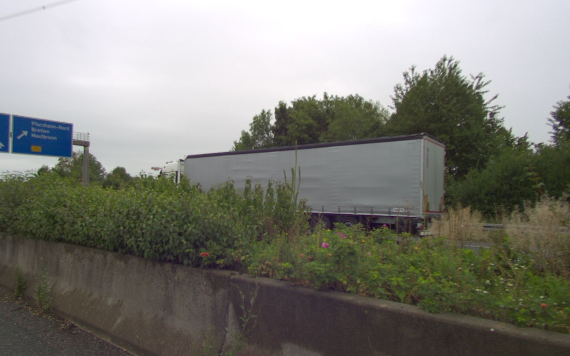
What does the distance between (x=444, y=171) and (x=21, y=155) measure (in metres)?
45.5

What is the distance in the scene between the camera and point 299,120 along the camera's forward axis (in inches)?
1433

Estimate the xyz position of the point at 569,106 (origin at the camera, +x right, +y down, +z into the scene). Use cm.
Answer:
(1837, -450, 2685)

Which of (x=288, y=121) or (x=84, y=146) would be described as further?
(x=84, y=146)

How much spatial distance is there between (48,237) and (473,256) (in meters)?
11.0

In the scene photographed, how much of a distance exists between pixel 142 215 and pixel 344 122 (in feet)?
96.3

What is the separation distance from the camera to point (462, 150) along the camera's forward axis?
1354cm

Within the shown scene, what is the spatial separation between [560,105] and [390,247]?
68.2 ft

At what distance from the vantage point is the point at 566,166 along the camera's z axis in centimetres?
1973

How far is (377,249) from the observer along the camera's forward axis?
12983mm

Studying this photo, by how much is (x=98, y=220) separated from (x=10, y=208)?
2.71 m

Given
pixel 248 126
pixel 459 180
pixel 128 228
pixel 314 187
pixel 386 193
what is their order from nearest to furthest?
pixel 128 228
pixel 459 180
pixel 386 193
pixel 314 187
pixel 248 126

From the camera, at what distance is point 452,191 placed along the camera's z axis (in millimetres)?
13558

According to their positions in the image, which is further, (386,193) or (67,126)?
(67,126)

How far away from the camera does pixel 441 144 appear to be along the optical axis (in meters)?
13.9

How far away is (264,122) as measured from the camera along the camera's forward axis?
42249mm

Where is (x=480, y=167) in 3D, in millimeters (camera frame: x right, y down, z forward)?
(6850, -359, 14277)

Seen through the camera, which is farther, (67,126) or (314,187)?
(67,126)

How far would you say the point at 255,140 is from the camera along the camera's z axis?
139 feet

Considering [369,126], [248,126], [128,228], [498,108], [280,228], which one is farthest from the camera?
[248,126]

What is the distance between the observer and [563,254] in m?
3.12

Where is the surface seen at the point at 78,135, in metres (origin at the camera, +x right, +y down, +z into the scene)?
(-26.83, -5.35, 48.72)

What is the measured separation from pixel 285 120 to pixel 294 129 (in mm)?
3263
